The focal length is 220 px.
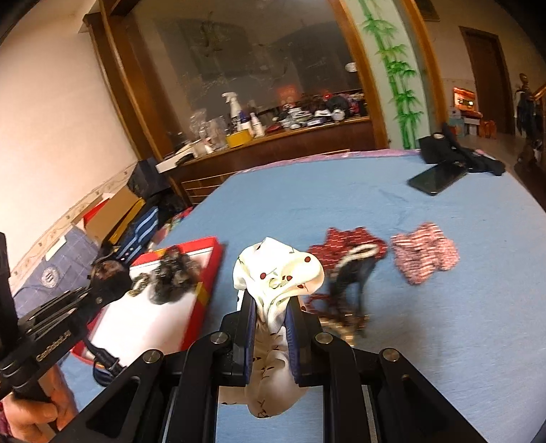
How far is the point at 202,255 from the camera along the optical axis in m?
0.390

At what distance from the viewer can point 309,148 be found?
0.796m

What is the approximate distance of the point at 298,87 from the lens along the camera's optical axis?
2.676 feet

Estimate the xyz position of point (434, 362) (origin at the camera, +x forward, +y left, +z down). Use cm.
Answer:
(12.8, -14.9, 12.4)

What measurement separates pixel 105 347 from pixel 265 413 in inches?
13.84

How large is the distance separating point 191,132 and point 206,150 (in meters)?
0.376

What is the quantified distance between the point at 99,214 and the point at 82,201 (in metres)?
0.548

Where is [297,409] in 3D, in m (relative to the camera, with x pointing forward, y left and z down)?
(0.141, -0.023, 0.164)

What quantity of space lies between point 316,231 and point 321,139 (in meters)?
0.527

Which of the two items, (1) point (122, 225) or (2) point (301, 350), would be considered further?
(1) point (122, 225)

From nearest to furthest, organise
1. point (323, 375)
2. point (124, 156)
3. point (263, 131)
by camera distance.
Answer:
point (323, 375)
point (263, 131)
point (124, 156)

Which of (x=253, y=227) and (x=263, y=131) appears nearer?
(x=253, y=227)

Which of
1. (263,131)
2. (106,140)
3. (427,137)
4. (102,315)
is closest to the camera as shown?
(102,315)

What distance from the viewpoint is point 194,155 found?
102.5cm

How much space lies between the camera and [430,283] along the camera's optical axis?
0.202 m

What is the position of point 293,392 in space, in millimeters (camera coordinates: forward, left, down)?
(83, -11, 82)

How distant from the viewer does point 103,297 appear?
5.01 inches

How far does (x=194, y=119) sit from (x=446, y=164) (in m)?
1.275

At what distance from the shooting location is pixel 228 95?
3.206ft

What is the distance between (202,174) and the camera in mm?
1109

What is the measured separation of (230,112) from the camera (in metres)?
1.044

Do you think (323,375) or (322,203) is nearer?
(323,375)
